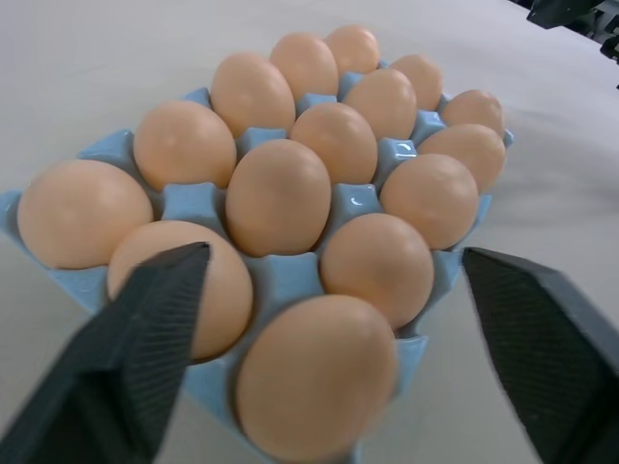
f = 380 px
### Seen from the camera, which is farther off, the surface at (175, 240) or the surface at (230, 124)?
the surface at (230, 124)

### How far does the camera sit from the surface at (277, 86)? Say it as you would aloud.
seventeen centimetres

### Can you tell how far the surface at (441, 235) is from the camera? Say it as you would aloud.
fifteen centimetres

### I need the actual distance from the surface at (389, 295) to the surface at (272, 318), not the on-screen one. Say it as you would aloud.
four centimetres

### distance from camera to the surface at (389, 295)? Say it as you would aloud.
twelve centimetres

### The surface at (230, 124) from the surface at (175, 240), distance? Say it as you would aloud.
eight centimetres

